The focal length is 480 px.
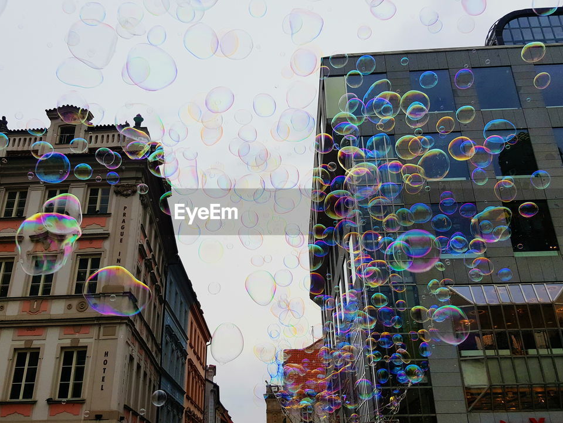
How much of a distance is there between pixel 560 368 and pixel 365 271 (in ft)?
31.8

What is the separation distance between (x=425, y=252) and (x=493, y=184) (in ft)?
23.8

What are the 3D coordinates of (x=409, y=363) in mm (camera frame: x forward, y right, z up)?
(22530, 6040, -7176)

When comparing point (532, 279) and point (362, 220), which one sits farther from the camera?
point (362, 220)

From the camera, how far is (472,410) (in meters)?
21.5

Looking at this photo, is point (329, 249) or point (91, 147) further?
point (329, 249)

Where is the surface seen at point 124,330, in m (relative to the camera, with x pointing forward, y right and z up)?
(19.73, -6.56, -4.96)

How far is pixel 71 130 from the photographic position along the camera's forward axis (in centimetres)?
2428

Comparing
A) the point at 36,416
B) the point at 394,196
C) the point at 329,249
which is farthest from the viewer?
the point at 329,249

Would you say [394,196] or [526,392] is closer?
[526,392]

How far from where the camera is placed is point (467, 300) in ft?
76.3

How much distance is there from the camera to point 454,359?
22.4m

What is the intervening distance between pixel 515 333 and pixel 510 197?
6.85 meters

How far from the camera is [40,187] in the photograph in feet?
75.3

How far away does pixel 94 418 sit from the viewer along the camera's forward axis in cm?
1799

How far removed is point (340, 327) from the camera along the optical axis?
129 ft

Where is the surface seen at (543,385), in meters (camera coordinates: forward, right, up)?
(21.61, 11.80, -7.80)

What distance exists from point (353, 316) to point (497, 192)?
38.8 feet

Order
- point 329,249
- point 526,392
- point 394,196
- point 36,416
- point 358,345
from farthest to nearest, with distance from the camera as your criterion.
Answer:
point 329,249, point 358,345, point 394,196, point 526,392, point 36,416

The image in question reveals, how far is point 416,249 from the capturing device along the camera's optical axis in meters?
20.5

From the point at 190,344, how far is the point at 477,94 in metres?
30.2

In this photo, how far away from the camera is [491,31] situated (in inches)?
1311

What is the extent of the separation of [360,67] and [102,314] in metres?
17.0
